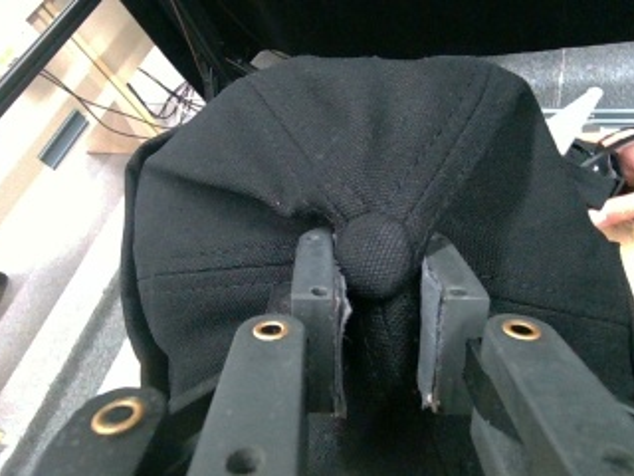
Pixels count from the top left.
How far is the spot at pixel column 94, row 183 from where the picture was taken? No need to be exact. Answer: about 190 centimeters
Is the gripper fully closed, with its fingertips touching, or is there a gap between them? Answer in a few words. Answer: Partly open, with a gap
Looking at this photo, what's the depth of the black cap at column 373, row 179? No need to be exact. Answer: about 10 centimeters
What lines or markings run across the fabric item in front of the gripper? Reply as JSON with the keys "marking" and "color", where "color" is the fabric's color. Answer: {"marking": "stitched seams", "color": "black"}
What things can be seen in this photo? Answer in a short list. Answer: Black cap, gripper fingers, part of a hand, cables, floor
